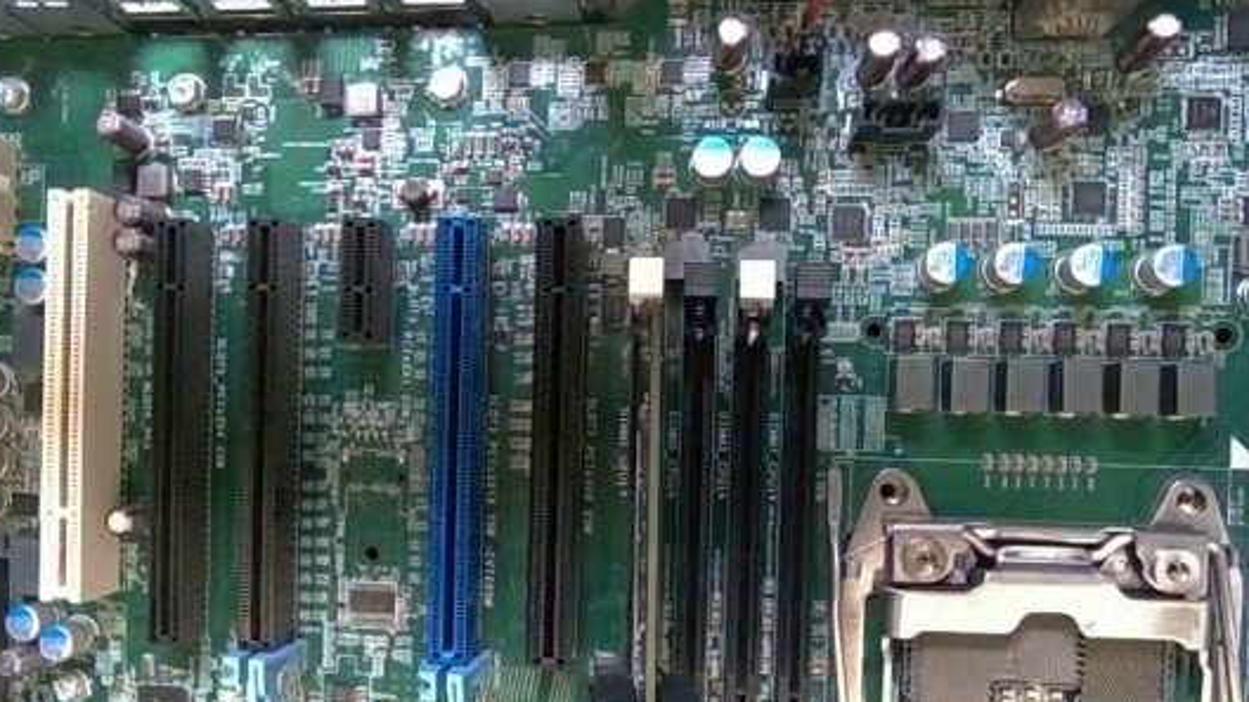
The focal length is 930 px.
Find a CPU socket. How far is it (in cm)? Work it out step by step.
Position in the image: (1020, 691)
Edge pixels: (836, 677), (1243, 687)
Apparent span = sqrt((1243 - 836)^2 + (687 - 677)^2) = 407 px
True span ≈ 7.5 cm
Distance = focal length * true span / apparent span = 930 * 7.5 / 407 = 17.1 cm
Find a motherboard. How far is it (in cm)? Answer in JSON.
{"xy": [382, 499], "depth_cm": 19.8}
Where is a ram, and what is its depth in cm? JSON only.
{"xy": [651, 499], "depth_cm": 18.5}
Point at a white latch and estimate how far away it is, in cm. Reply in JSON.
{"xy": [646, 277], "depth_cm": 17.6}
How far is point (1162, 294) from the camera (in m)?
0.179
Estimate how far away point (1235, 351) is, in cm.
17.8
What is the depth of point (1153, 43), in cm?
17.0
